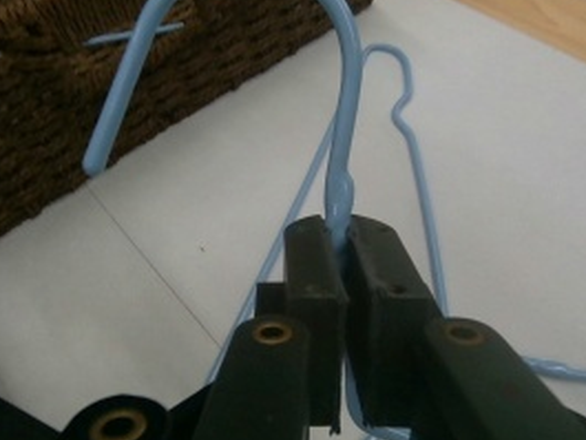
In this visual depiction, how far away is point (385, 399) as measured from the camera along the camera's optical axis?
7.5 centimetres

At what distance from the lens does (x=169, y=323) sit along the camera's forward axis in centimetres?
24.3

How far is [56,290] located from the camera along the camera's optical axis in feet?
0.846

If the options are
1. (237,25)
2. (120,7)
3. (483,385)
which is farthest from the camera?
(237,25)

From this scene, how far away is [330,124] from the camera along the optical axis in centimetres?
30.5

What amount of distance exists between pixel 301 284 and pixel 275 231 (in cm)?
19.2

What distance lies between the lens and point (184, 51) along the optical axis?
291 millimetres

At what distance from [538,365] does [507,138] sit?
0.140 meters

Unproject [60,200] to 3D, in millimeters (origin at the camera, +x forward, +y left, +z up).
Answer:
(292, 141, 12)

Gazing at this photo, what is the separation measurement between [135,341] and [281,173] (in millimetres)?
126

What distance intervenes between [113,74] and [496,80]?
0.783 feet

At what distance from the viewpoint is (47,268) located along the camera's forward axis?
266mm

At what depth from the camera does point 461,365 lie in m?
0.063

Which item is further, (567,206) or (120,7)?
(567,206)

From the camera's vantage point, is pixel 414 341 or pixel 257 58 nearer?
pixel 414 341

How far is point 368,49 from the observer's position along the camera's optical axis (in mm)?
339

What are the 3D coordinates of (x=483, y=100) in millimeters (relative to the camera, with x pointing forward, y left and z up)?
(311, -122, 77)

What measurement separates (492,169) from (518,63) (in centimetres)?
9.7

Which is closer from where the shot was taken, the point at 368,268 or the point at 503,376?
the point at 503,376

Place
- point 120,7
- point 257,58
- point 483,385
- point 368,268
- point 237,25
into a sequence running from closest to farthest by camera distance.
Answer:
point 483,385 < point 368,268 < point 120,7 < point 237,25 < point 257,58

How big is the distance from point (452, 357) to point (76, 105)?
0.842ft

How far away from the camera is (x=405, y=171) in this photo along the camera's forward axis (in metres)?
0.286

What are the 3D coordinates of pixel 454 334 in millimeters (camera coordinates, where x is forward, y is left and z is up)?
(71, -24, -17)
